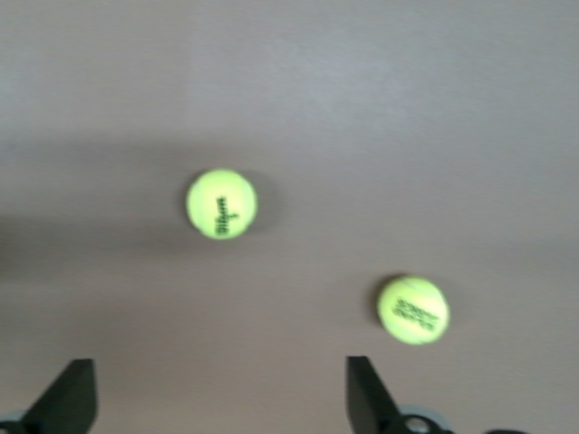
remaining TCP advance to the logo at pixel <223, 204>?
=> About 24.6 centimetres
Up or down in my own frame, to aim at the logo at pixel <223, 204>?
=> Up
